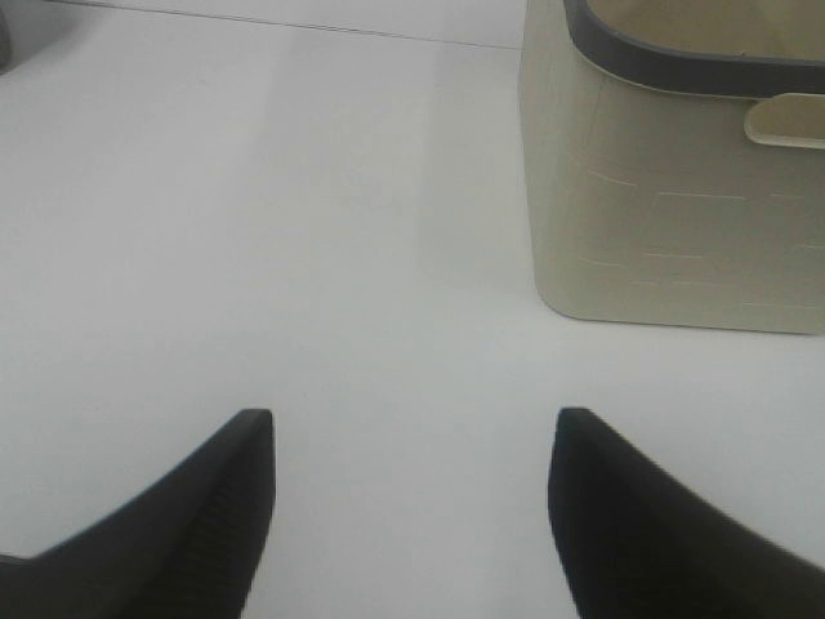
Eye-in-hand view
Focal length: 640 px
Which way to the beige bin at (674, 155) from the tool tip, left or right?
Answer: right
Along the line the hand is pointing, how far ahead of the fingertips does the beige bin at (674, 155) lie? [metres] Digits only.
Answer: 0.227
